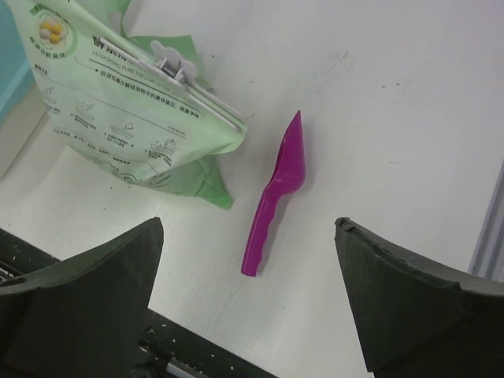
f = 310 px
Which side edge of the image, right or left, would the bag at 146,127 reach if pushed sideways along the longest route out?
right
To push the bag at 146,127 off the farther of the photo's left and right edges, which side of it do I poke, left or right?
left
